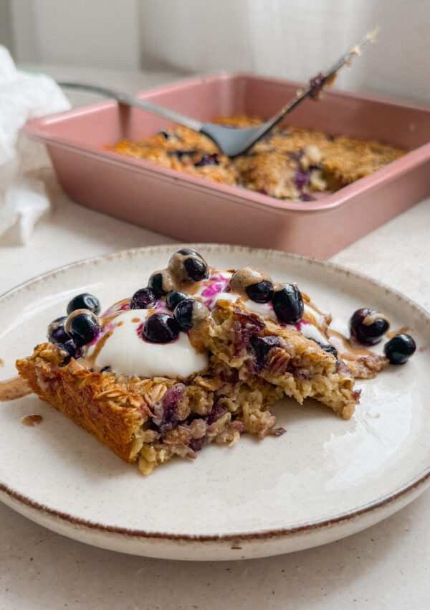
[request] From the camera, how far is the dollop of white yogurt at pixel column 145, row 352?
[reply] The depth is 0.443m.
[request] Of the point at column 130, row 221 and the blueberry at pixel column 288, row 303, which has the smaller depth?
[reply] The blueberry at pixel column 288, row 303, I think.
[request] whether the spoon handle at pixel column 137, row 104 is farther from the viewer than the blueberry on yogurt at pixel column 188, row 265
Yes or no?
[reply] yes
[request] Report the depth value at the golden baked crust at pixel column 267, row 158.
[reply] Around 0.673m.
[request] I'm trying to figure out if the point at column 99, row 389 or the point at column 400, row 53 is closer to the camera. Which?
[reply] The point at column 99, row 389.
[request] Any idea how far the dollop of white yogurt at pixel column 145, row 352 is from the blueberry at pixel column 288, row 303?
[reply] Straight line: 0.065m.
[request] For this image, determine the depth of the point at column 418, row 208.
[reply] I'd say 0.673m.
